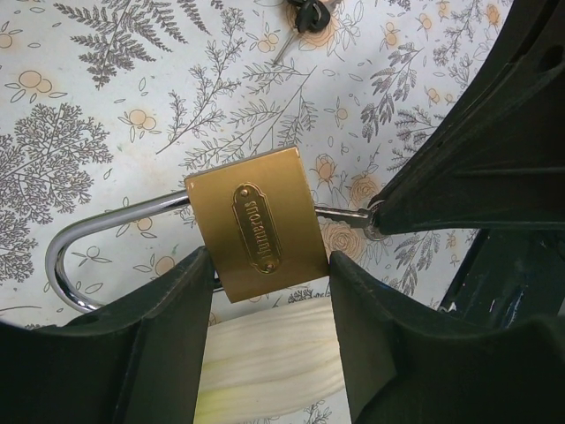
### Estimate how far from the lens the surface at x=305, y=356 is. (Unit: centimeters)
19.5 cm

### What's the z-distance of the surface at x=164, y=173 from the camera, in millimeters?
218 mm

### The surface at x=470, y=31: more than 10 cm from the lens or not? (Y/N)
Y

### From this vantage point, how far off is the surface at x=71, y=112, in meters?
0.202 m

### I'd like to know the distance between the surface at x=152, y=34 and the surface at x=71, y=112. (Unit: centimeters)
7.2 cm

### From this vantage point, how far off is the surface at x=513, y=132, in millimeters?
126 mm

